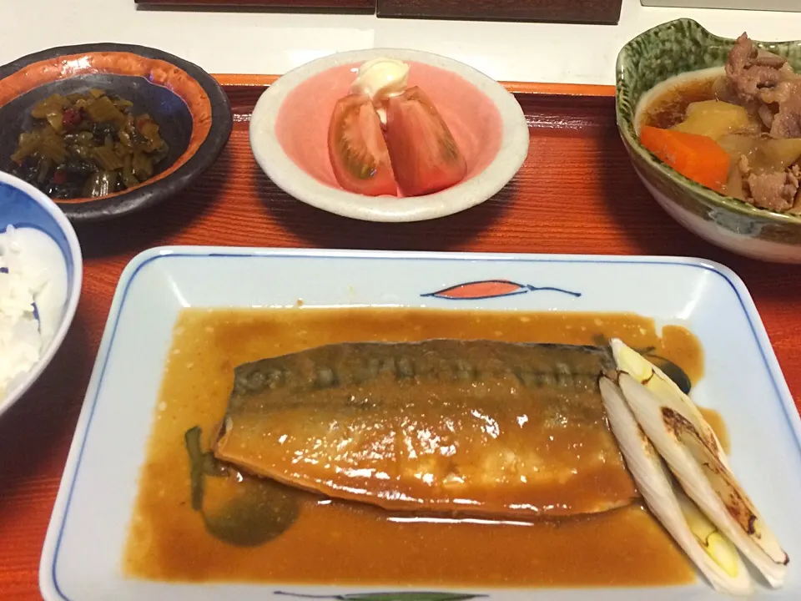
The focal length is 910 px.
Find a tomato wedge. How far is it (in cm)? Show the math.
Location: (421, 145)
Endpoints: (402, 94), (438, 190)
Size in pixels = sqrt((438 - 402)^2 + (190 - 94)^2) = 103 px
Physical size: about 4.5 cm
Distance from the camera = focal length * physical size / size in pixels = 910 * 4.5 / 103 = 39.8 cm
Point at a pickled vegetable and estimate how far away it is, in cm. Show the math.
Location: (88, 146)
Endpoints: (11, 156), (166, 143)
Size in pixels = sqrt((166 - 11)^2 + (156 - 143)^2) = 156 px
Physical size: about 6.8 cm
Distance from the camera = focal length * physical size / size in pixels = 910 * 6.8 / 156 = 39.7 cm
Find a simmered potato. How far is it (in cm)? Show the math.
Location: (716, 119)
Endpoints: (674, 125), (758, 124)
Size in pixels = sqrt((758 - 674)^2 + (125 - 124)^2) = 84 px
Physical size: about 3.7 cm
Distance from the camera = focal length * physical size / size in pixels = 910 * 3.7 / 84 = 40.1 cm
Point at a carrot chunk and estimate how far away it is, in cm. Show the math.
Location: (689, 155)
Endpoints: (641, 131), (727, 174)
Size in pixels = sqrt((727 - 641)^2 + (174 - 131)^2) = 96 px
Physical size: about 4.0 cm
Distance from the camera = focal length * physical size / size in pixels = 910 * 4.0 / 96 = 37.9 cm
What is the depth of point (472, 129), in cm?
42.5
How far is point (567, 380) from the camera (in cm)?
33.7
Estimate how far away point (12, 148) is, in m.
0.402
